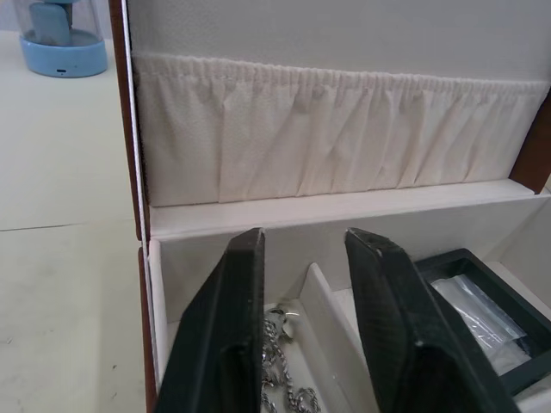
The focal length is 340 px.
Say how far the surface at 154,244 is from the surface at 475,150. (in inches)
7.0 inches
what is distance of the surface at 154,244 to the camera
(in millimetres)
119 millimetres
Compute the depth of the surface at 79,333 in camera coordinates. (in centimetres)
14.7 centimetres
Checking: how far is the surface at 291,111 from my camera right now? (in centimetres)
14.0 centimetres
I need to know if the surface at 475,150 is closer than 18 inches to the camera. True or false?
True
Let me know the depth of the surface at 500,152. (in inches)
7.8 inches
